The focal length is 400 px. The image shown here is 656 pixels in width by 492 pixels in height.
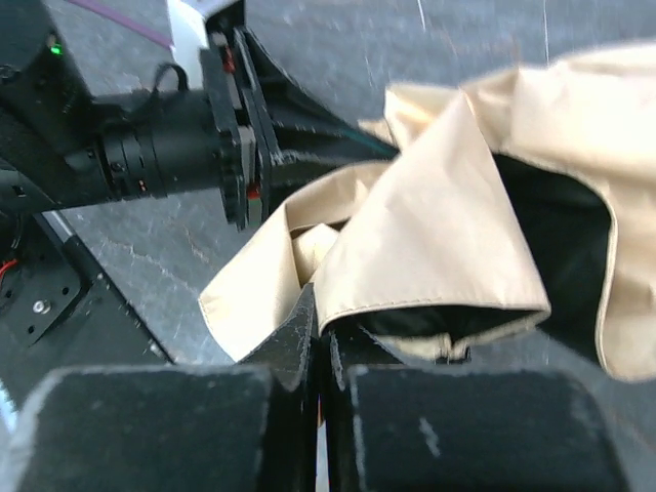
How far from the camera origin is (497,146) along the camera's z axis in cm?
17.6

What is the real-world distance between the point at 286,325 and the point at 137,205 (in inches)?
10.16

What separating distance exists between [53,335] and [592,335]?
1.140 feet

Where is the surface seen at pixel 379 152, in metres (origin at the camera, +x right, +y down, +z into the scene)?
(0.030, -0.053, 0.224)

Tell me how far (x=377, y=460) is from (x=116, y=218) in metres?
0.338

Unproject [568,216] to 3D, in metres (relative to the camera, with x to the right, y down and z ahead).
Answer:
(0.091, -0.012, 0.149)

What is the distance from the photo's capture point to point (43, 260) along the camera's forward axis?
31.6 cm

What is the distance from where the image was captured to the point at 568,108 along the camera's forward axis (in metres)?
0.154

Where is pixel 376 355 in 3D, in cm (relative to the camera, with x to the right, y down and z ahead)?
(1.1, 2.3, 8.5)

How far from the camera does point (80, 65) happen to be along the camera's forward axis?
1.213 ft

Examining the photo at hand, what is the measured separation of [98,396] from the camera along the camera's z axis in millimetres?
33

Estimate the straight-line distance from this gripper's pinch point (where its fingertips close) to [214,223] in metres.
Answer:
0.167

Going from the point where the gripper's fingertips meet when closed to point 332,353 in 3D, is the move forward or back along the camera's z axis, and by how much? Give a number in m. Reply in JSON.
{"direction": "back", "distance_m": 0.063}

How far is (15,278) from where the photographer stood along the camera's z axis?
0.320 metres

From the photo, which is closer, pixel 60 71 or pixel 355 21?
pixel 60 71

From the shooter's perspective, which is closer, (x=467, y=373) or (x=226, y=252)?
(x=467, y=373)

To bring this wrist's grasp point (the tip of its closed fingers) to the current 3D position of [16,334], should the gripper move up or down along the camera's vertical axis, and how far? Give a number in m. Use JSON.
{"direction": "down", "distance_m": 0.050}

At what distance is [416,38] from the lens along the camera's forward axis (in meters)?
0.282

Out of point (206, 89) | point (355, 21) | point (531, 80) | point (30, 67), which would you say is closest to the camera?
point (30, 67)

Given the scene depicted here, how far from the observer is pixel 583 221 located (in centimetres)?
14.4

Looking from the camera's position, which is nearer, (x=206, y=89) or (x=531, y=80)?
(x=531, y=80)

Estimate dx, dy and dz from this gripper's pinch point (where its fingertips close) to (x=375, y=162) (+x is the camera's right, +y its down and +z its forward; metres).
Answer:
(0.029, -0.064, 0.069)

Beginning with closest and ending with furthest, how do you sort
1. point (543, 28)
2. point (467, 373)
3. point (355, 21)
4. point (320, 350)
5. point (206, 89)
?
point (467, 373)
point (320, 350)
point (206, 89)
point (543, 28)
point (355, 21)

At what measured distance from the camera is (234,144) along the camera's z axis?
0.599 ft

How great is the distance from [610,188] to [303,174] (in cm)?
13.0

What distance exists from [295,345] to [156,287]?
0.236 m

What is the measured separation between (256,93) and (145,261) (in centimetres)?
16.6
